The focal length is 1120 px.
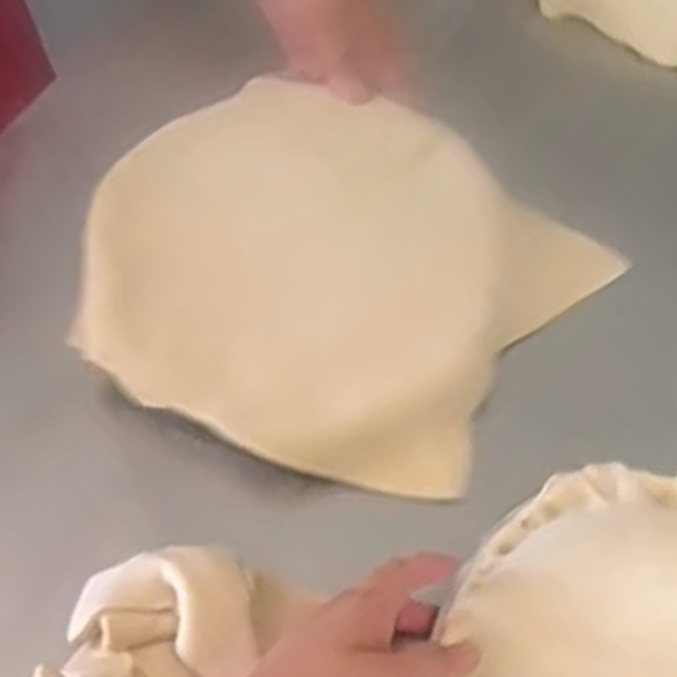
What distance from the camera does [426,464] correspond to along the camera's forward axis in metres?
0.528

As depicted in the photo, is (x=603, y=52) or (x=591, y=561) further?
(x=603, y=52)

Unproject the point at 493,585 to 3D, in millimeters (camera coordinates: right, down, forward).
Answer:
(66, 106, 474)

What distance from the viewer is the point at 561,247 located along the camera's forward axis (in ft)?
1.944

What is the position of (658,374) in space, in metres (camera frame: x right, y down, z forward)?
(0.168, 0.019, 0.584)

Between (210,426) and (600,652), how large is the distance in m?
0.202

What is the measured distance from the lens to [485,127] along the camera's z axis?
653 mm

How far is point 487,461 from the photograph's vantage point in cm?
54.0

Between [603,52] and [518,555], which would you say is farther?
[603,52]

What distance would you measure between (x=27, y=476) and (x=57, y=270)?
0.128m

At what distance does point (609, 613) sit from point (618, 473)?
0.075 meters

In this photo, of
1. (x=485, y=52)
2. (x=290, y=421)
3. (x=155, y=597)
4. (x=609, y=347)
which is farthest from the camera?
(x=485, y=52)

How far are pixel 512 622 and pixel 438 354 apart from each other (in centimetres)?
14.3

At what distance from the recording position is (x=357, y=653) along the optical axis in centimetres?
37.9

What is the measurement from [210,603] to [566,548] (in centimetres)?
15.5

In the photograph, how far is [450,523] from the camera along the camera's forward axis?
0.522 metres

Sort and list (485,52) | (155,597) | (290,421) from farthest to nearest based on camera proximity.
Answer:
1. (485,52)
2. (290,421)
3. (155,597)

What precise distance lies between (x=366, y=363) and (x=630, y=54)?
318mm

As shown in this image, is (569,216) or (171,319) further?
(569,216)

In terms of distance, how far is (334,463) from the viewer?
520mm

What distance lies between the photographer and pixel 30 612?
48.5 cm

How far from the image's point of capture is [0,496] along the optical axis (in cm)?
52.3

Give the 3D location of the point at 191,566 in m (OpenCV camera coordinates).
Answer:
(-0.061, 0.094, 0.457)
